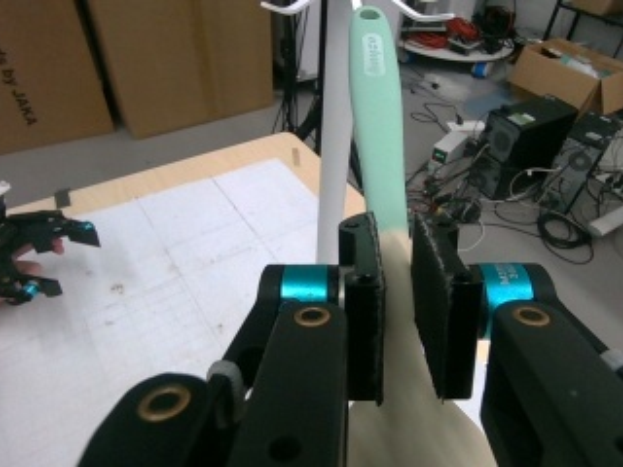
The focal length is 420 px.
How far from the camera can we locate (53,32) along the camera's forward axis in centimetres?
172.0

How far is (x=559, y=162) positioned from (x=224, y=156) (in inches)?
54.49

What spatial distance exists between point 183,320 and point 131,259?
0.140 m

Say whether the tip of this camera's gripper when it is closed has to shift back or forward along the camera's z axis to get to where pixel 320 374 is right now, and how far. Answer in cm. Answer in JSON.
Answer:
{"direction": "back", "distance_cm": 5.6}

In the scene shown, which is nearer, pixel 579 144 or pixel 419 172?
pixel 579 144

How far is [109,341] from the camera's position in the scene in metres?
0.534

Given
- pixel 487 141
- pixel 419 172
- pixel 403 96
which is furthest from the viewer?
pixel 403 96

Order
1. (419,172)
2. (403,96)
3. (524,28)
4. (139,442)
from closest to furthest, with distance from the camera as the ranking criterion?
(139,442) < (419,172) < (403,96) < (524,28)

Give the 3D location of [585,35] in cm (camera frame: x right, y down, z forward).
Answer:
(180.5, -130.8, 262.0)

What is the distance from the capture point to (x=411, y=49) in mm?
2728

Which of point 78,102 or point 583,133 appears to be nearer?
point 583,133

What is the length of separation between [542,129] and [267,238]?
4.591 ft

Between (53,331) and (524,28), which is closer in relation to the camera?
(53,331)

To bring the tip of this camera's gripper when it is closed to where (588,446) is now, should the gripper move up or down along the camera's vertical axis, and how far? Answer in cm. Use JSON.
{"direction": "down", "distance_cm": 1.6}

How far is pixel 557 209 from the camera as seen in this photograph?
5.585ft

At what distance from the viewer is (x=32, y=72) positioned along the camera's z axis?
1.761m

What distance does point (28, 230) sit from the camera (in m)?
0.527

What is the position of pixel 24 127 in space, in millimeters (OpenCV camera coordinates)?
(-1190, -443, 1868)

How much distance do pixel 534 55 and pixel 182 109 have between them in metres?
1.926

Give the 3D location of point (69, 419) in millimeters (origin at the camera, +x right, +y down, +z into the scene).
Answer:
(-252, 195, 466)

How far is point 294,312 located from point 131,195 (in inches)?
29.93

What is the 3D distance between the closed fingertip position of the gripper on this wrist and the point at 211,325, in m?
0.475

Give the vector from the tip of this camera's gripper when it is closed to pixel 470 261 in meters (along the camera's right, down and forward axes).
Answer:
(0.573, 0.099, 1.419)

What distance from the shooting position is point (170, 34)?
1.838 meters

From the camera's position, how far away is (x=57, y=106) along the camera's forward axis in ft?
6.171

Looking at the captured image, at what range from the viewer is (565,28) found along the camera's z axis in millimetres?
2692

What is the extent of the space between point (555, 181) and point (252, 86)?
1531mm
